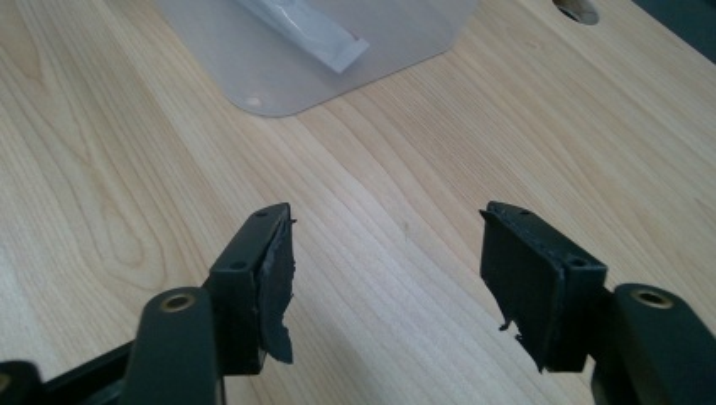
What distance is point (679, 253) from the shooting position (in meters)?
0.22

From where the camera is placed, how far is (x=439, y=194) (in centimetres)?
19.3

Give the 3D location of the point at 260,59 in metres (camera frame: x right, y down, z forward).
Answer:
(-0.054, -0.080, 0.206)

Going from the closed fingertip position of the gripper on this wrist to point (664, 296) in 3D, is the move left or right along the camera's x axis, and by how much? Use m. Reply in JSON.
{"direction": "right", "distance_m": 0.046}

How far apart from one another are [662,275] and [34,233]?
30.4 centimetres

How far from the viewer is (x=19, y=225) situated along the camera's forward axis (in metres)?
0.14

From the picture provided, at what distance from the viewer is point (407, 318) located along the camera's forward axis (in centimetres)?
15.8

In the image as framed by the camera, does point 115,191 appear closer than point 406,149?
Yes

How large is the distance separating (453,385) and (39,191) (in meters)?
0.18

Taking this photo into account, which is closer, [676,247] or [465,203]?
[465,203]

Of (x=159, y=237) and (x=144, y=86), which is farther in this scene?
(x=144, y=86)

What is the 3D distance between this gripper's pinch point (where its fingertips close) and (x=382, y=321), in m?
0.06

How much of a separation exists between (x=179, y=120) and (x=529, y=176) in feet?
0.63

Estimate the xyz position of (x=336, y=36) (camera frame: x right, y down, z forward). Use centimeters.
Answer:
(-1.3, -10.4, 22.9)

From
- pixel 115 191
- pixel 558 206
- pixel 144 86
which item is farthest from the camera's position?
pixel 558 206

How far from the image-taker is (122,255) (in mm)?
141

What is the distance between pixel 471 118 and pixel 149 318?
209 millimetres

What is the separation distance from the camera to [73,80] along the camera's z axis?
0.566 feet

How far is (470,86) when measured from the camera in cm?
24.1

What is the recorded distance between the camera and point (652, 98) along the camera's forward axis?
28.8 cm

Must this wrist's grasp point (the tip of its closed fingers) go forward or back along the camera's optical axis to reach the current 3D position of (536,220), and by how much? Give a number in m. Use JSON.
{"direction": "back", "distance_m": 0.023}

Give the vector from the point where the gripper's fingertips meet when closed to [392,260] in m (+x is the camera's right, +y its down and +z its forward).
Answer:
(0.007, 0.020, 0.056)

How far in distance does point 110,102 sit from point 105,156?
0.101 ft

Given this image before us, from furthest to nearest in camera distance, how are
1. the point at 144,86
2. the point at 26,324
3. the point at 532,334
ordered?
the point at 144,86 > the point at 26,324 > the point at 532,334

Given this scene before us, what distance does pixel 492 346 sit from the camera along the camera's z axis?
0.16 m

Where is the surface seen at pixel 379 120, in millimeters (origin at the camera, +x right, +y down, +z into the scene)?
(12, -46, 208)

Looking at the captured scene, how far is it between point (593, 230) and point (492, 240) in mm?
153
